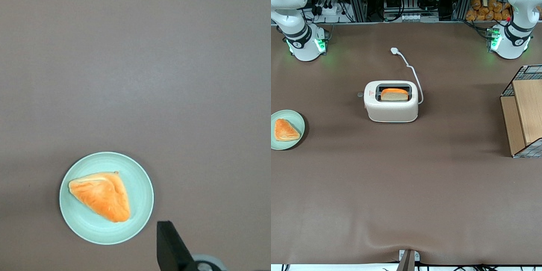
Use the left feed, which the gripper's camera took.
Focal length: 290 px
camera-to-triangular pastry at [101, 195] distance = 59.4 centimetres
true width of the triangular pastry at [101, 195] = 10.2 centimetres
